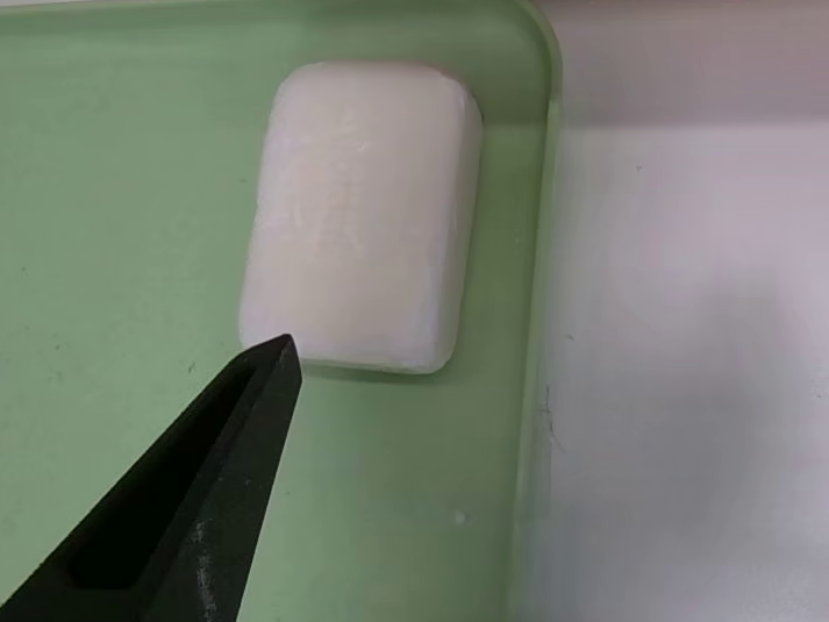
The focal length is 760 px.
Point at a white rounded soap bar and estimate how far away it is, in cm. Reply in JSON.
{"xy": [355, 273], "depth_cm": 20.4}
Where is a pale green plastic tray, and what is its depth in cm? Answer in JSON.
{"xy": [14, 148], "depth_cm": 27.7}
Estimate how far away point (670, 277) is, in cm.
22.0
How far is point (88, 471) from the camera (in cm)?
24.7
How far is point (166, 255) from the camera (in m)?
0.26
